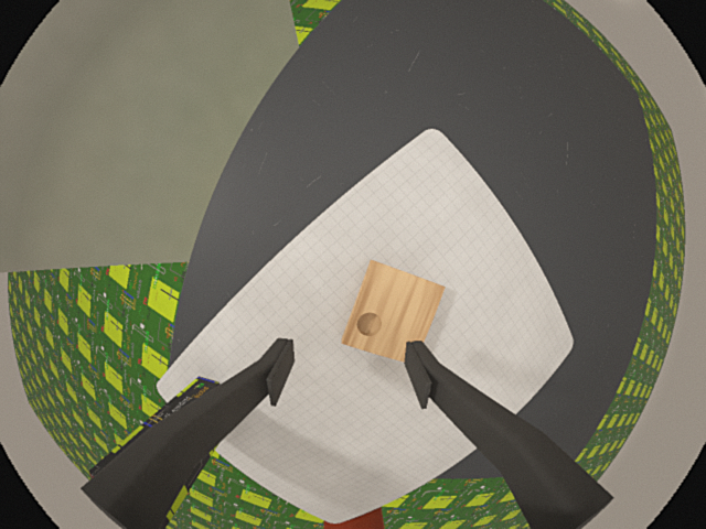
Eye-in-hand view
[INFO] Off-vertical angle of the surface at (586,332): 90°
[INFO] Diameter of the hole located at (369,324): 1.7 cm
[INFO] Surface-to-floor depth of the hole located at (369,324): 0.7 cm
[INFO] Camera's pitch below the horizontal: 87°
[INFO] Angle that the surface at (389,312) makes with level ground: 0°
